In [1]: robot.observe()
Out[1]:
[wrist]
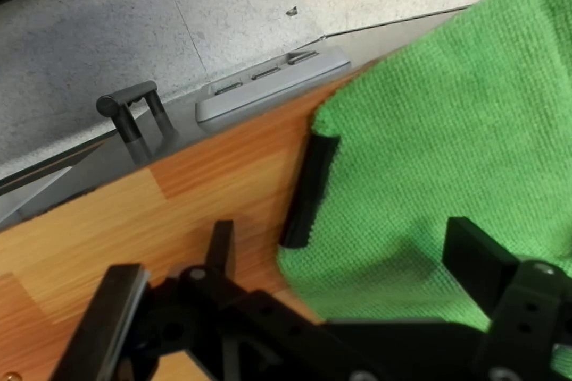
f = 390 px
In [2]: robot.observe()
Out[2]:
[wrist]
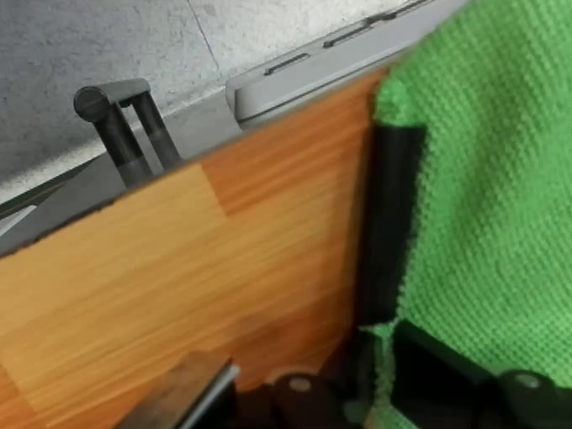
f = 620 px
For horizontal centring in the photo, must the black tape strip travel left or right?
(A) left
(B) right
A
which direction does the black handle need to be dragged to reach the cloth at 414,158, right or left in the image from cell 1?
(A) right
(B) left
A
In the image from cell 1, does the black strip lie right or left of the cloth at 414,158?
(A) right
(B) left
B
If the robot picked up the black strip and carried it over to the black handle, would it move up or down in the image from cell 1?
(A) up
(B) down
A
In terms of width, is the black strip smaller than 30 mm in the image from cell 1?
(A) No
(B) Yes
B
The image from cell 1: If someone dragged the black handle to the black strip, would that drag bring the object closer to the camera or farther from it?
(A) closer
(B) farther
A
